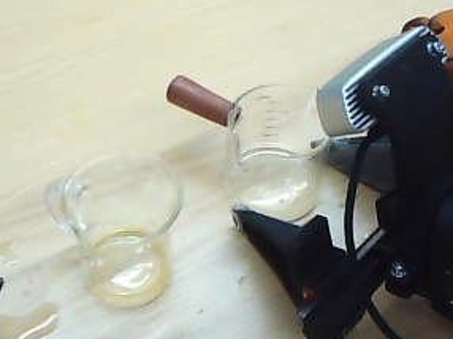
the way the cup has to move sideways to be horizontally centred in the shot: right.
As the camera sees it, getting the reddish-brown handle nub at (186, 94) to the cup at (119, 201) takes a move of 4.0 cm left, 6.5 cm down and 0.5 cm back.
